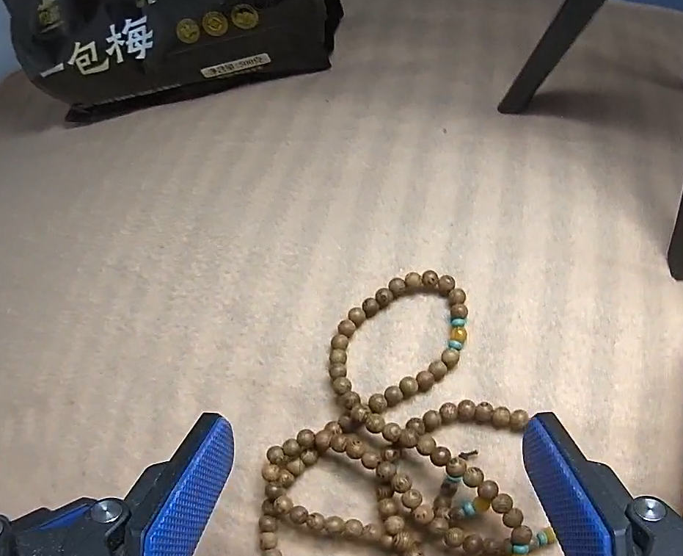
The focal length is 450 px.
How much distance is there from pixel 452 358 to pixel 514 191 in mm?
83

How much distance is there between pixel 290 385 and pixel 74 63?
27.5 centimetres

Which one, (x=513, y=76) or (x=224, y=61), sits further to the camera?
(x=224, y=61)

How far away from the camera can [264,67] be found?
0.841 feet

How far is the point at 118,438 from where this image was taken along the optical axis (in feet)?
0.592

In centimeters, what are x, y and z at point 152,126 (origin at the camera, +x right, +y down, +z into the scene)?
(-13.1, -10.4, 28.0)

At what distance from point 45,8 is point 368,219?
279mm

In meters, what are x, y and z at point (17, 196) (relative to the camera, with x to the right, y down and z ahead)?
(-0.272, -0.070, 0.301)

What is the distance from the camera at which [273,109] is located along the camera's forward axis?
9.93 inches

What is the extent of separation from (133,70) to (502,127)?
0.238 metres

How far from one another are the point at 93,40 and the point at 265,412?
267 millimetres

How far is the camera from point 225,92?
0.903ft

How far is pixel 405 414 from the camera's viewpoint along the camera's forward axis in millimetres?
156

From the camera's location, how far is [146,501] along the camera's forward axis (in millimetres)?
77

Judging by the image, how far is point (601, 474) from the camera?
0.077 meters

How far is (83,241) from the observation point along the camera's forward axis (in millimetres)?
247

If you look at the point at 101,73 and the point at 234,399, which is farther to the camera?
the point at 101,73

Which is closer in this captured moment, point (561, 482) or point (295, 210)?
point (561, 482)

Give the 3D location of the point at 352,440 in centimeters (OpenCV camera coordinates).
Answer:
(0.3, 5.5, 14.6)

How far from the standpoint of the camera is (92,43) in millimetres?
245

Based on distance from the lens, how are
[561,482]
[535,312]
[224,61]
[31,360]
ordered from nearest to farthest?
[561,482] < [535,312] < [31,360] < [224,61]

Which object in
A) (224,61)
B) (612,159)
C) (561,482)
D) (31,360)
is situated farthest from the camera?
(224,61)

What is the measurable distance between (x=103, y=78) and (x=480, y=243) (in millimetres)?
277
